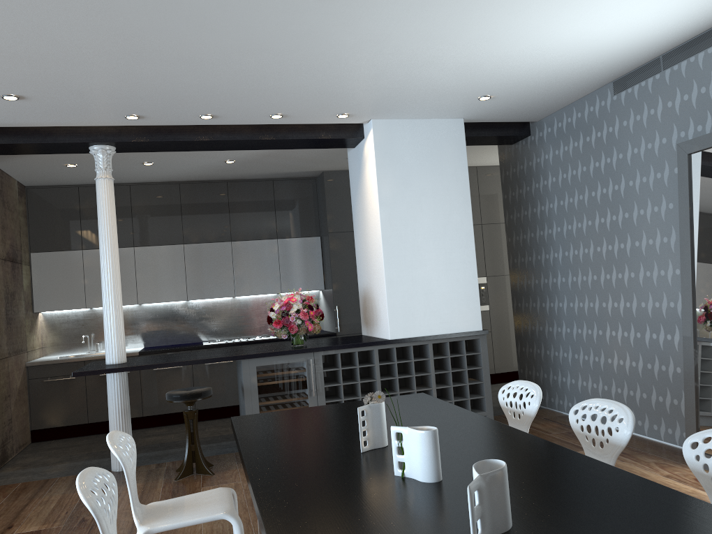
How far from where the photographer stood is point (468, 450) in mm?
2468

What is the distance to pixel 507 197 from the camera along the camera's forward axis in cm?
708

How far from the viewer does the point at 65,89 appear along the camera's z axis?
4.38 m

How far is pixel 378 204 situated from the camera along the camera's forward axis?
576 cm

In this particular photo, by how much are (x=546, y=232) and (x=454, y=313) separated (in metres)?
1.38

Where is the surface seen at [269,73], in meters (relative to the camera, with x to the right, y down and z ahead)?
(-0.61, -1.38, 4.41)

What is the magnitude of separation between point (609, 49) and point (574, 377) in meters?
3.10

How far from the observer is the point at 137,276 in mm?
7725

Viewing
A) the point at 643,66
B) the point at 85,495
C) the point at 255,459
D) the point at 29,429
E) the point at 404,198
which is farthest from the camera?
the point at 29,429

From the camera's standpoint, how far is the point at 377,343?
18.6ft

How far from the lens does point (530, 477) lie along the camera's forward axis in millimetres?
2077

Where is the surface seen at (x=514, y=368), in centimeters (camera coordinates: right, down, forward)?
(217, 139, 847)

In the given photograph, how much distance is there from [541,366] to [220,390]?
12.3 ft

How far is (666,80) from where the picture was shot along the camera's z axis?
15.2 feet

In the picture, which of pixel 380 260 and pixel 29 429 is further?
pixel 29 429

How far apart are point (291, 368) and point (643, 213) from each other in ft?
10.6

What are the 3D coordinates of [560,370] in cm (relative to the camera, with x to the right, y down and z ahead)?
(207, 105, 627)

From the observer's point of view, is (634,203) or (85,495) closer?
(85,495)

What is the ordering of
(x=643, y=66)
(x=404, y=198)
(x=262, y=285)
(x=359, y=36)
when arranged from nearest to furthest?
(x=359, y=36)
(x=643, y=66)
(x=404, y=198)
(x=262, y=285)

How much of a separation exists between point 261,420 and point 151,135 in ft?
10.6

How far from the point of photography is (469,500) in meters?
1.53

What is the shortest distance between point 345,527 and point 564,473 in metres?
0.80
